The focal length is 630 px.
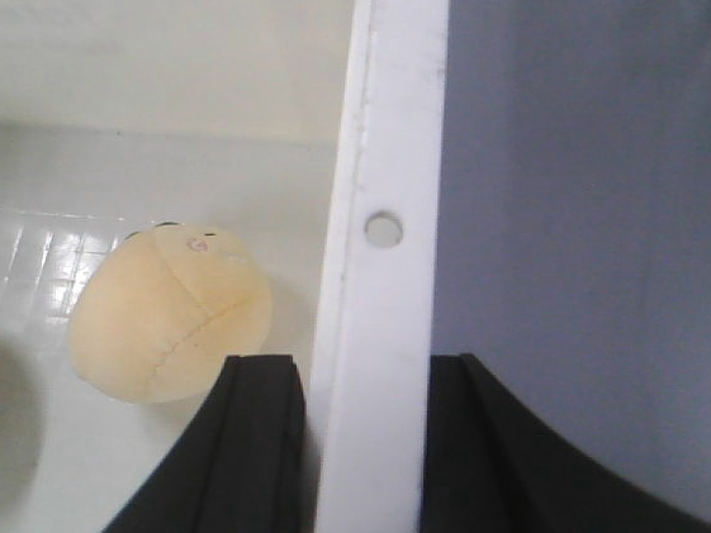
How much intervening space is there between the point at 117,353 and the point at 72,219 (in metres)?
0.130

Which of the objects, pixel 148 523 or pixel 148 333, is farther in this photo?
pixel 148 333

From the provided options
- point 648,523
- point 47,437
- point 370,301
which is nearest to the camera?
point 648,523

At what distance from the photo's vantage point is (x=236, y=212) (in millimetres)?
385

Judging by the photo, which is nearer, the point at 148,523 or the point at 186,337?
the point at 148,523

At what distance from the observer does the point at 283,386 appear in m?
0.102

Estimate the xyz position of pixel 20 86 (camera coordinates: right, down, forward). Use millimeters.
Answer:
(-220, -119, 407)

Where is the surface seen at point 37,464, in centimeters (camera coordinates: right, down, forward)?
(-15.1, 9.4, 30.5)

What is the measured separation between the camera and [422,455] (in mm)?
87

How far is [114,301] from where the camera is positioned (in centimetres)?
34.1

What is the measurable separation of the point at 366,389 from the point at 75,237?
0.338 metres

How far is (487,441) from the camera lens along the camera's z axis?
0.294 ft

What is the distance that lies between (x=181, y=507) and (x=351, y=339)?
0.102 ft

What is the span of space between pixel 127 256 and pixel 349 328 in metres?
0.320

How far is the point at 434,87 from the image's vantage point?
0.360 feet

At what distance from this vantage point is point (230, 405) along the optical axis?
9.8 cm

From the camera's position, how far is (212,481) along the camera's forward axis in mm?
81

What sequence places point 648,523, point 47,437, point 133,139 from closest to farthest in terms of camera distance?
point 648,523 < point 47,437 < point 133,139

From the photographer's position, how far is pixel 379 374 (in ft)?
0.298

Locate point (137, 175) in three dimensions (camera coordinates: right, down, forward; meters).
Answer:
(-0.148, -0.062, 0.422)

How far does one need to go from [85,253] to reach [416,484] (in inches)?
12.98

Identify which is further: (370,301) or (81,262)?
(81,262)

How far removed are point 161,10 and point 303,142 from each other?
0.622ft
